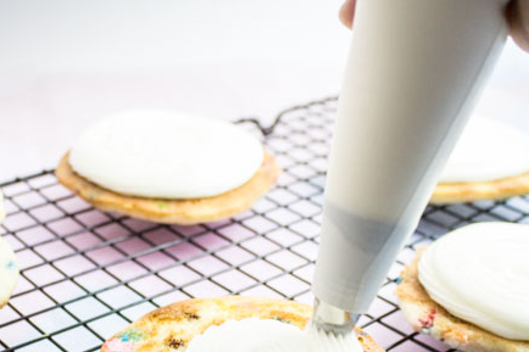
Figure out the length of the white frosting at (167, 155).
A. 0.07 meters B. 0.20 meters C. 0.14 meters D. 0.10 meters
A. 0.07 meters
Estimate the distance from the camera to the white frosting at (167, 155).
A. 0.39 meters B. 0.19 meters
A. 0.39 meters
